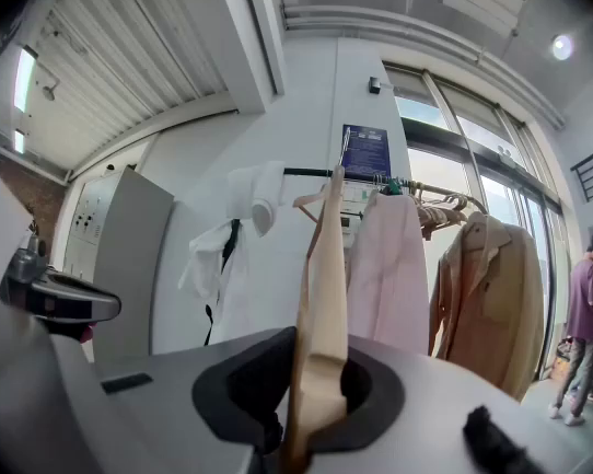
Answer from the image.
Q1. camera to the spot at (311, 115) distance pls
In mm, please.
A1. 1123 millimeters

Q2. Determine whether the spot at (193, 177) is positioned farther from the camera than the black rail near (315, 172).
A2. yes

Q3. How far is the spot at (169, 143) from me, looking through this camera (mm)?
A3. 1329 millimeters

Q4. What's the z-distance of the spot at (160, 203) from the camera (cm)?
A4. 93.7 centimeters

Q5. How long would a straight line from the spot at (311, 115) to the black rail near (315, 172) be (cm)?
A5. 88.5 centimeters

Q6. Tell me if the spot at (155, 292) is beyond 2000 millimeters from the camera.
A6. no

